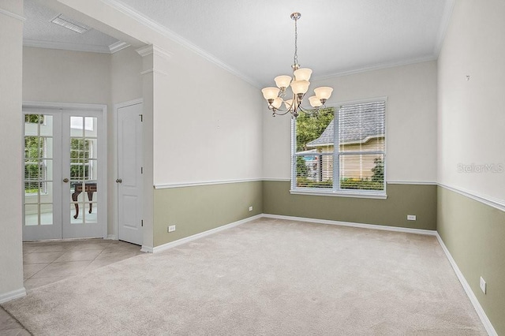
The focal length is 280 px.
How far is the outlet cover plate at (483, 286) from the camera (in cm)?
213.1
